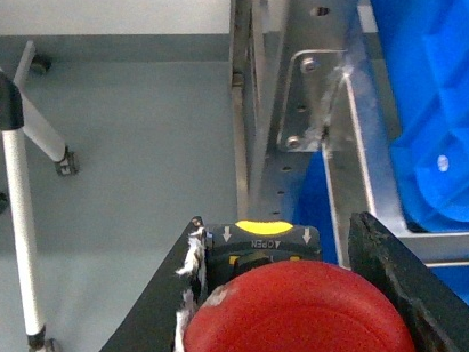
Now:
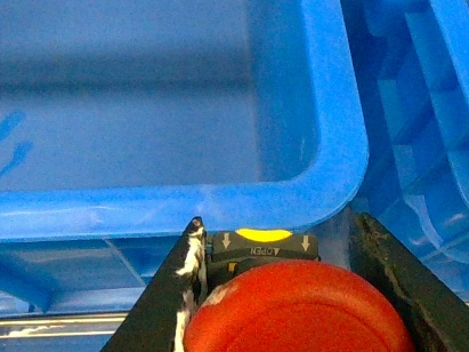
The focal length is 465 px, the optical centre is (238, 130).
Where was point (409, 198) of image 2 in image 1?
[455, 130]
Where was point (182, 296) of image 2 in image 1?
on the gripper
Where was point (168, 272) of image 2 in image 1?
on the gripper
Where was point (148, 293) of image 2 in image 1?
on the gripper
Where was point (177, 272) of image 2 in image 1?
on the gripper
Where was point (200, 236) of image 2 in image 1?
on the gripper
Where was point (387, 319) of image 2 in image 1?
on the gripper
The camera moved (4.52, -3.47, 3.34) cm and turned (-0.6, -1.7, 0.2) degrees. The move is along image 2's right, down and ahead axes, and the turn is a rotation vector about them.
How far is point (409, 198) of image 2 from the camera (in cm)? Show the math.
Same point in image 1: (455, 130)
Lens distortion: small
Without the rotation = (455, 130) rotated by (0.6, 1.7, -0.2) degrees = (472, 124)
Parallax in y = 124 - 198 = -74 px
Pixels from centre = 124 - 130 = -6 px
Depth = (focal length × move down - pixels from centre × move ahead) / parallax = (465 × (-3.47) - (-6) × 3.34) / (-74) = (-1613.55 - (-20.04)) / (-74) = -1593.51 / (-74) = 21.5 cm
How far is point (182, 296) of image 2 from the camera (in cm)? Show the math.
Same point in image 1: it moves with the camera, so can't triangulate
Estimated depth ≈ 7.2 cm
